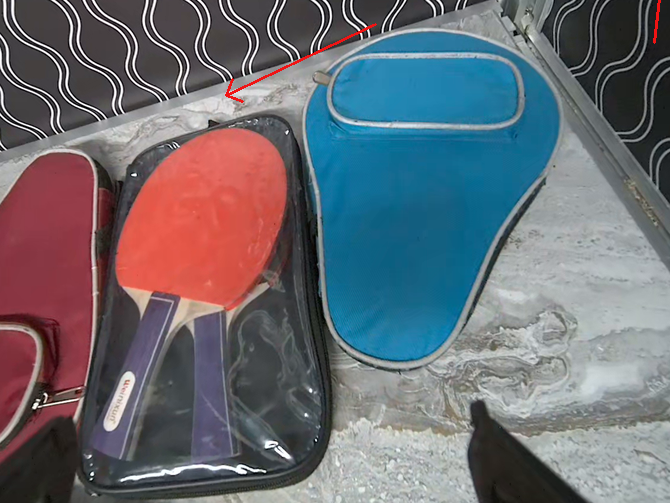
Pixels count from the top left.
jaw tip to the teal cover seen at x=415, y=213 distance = 215 mm
